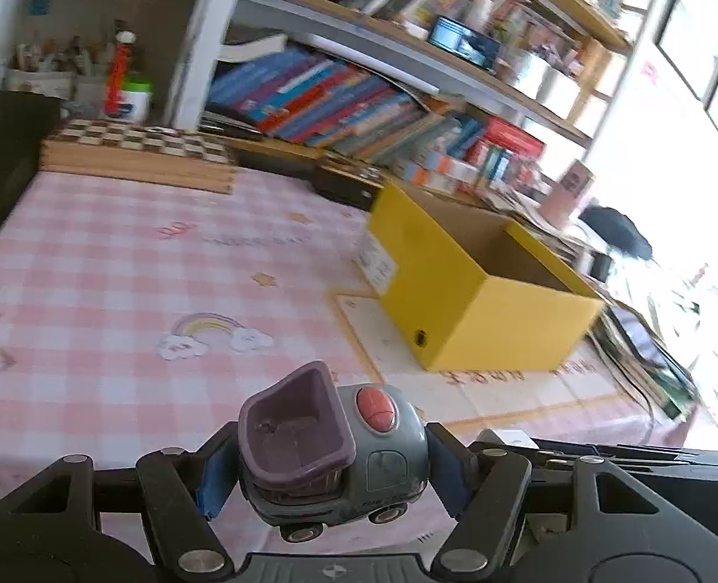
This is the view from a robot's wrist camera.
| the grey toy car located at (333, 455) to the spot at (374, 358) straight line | 32.7 cm. |
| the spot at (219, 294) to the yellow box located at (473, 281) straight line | 24.1 cm. |
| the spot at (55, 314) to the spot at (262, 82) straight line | 62.6 cm. |
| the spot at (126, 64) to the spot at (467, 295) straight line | 79.4 cm. |
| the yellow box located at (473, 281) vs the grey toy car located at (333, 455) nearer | The grey toy car. |
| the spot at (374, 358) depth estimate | 43.2 cm. |
